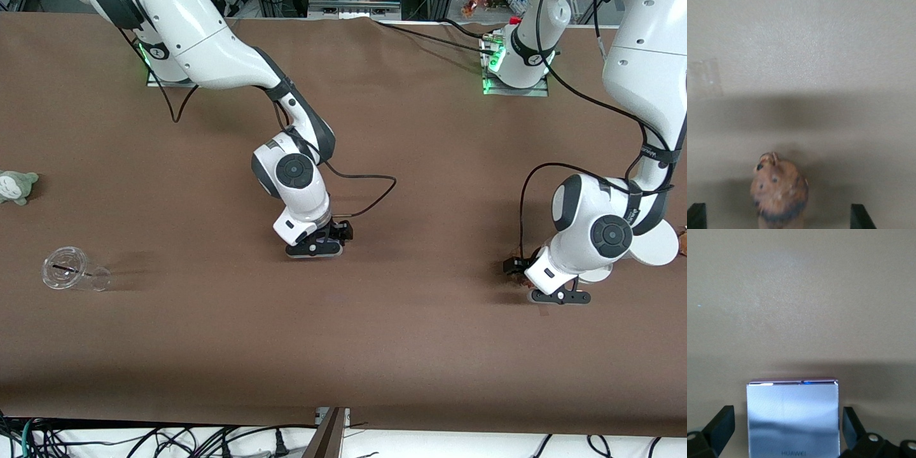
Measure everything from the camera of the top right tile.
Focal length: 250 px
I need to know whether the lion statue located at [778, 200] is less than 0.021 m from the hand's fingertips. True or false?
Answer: False.
